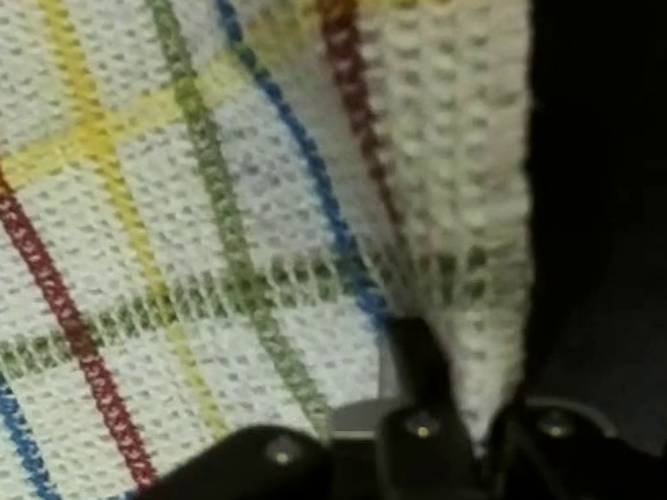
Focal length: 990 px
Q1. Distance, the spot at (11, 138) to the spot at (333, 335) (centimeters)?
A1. Just about 7.8 cm.

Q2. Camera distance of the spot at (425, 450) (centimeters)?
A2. Depth: 12.4 cm.

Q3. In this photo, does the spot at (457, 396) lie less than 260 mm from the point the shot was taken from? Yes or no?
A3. yes

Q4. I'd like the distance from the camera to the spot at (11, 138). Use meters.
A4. The camera is 0.202 m from the spot at (11, 138).

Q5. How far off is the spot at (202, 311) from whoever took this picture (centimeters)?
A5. 20.2 cm or so.

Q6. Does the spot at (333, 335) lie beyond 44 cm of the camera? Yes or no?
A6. no

